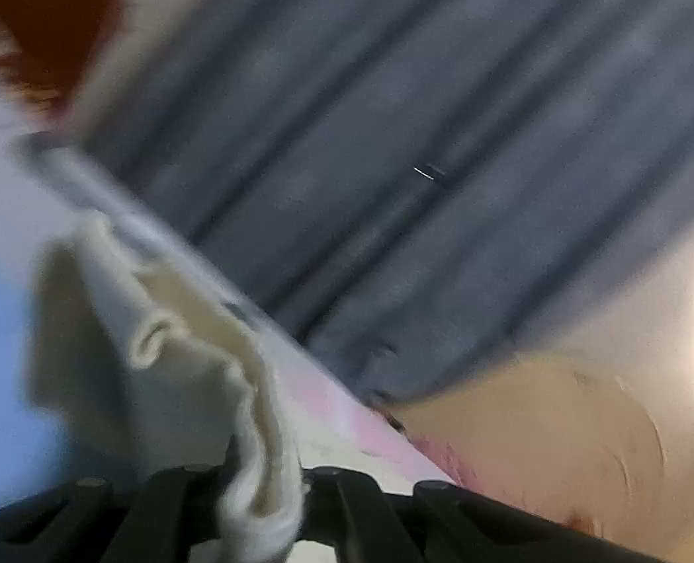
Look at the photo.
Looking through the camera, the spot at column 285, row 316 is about 1.32 metres away.
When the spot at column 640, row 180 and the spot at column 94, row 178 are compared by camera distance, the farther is the spot at column 640, row 180.
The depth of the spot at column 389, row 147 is 1.22 metres.
